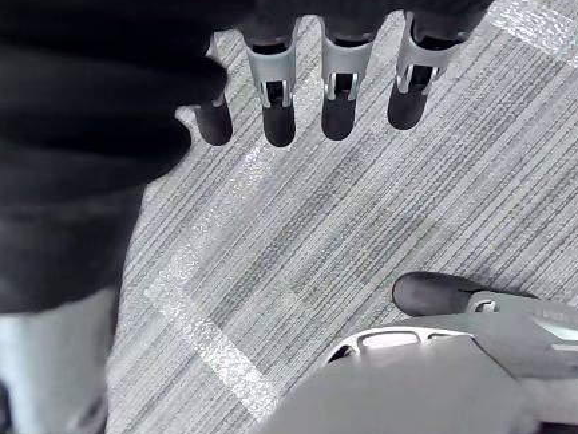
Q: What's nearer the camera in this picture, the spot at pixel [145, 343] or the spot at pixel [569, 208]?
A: The spot at pixel [569, 208].
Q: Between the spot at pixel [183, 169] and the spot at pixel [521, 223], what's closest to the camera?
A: The spot at pixel [521, 223].
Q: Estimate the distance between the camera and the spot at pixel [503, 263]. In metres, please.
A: 0.55 metres.
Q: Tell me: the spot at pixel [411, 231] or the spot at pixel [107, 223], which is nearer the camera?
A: The spot at pixel [107, 223].
